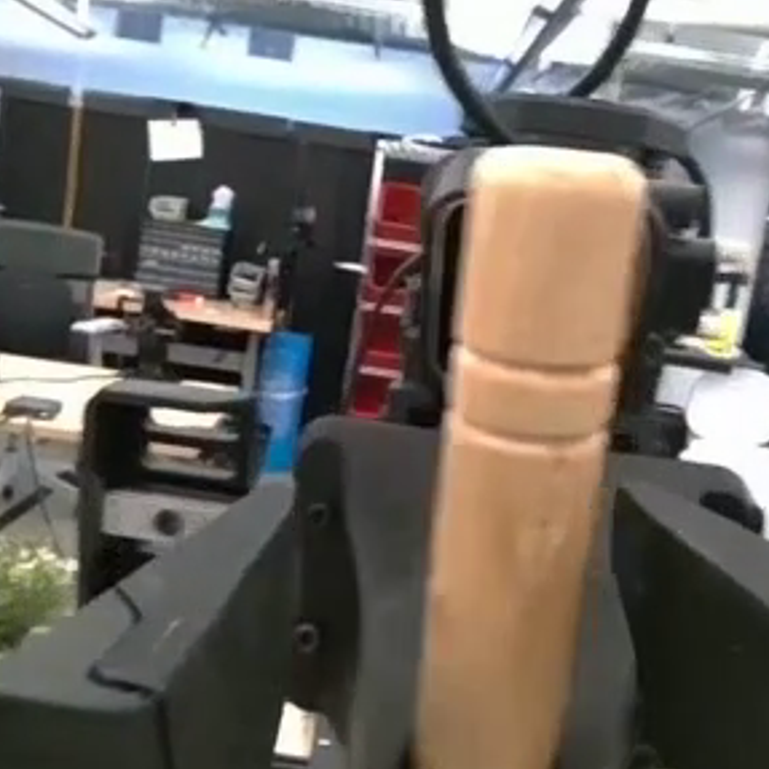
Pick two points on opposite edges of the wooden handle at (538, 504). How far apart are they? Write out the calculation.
Physical size ~ 1.6 cm
Edge pixels: (439, 494), (593, 510)
Apparent size = sqrt((593 - 439)**2 + (510 - 494)**2) = 155 px
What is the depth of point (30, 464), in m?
3.601
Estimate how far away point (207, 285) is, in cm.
478.4
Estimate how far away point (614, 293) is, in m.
0.084
